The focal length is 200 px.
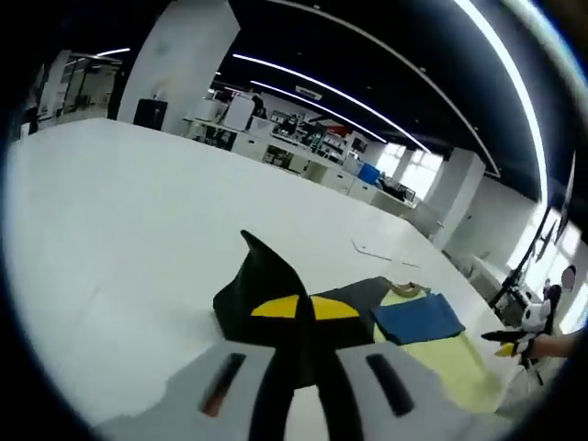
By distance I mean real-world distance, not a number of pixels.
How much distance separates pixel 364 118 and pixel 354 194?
4.276m

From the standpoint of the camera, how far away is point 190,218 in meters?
0.311

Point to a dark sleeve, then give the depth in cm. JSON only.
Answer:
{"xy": [266, 285], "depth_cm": 12.6}

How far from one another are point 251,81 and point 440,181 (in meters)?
5.810

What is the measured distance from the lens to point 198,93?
1.975 metres

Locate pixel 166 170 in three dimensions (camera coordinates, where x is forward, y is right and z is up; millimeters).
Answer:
(430, -377, 126)

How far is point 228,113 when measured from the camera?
1799mm

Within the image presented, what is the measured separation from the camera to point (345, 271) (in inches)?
14.65

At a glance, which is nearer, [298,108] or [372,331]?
[372,331]

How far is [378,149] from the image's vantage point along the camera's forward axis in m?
6.173

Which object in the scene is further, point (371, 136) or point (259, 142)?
point (371, 136)

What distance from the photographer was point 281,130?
16.435 feet

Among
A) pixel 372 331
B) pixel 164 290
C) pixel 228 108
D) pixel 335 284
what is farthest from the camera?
pixel 228 108

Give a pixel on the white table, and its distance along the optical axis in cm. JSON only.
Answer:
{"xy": [138, 230], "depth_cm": 21.9}

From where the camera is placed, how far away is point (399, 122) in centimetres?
438.0

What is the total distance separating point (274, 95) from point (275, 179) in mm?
5786

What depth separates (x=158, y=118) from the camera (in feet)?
4.733

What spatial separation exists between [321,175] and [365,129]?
174.01 inches

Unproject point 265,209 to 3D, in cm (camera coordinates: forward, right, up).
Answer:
(47.9, -9.2, 1.5)
